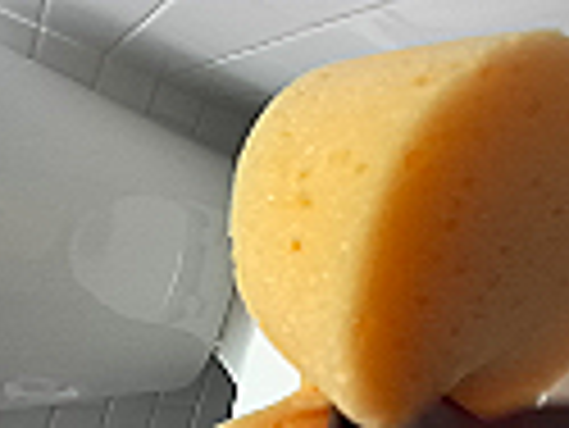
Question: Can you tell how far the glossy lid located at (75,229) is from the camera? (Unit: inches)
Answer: 17.2

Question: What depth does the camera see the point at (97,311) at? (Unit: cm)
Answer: 45.8

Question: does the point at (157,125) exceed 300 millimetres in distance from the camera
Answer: yes

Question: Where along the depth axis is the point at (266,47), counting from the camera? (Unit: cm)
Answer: 35.7

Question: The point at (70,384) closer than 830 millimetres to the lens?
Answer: yes

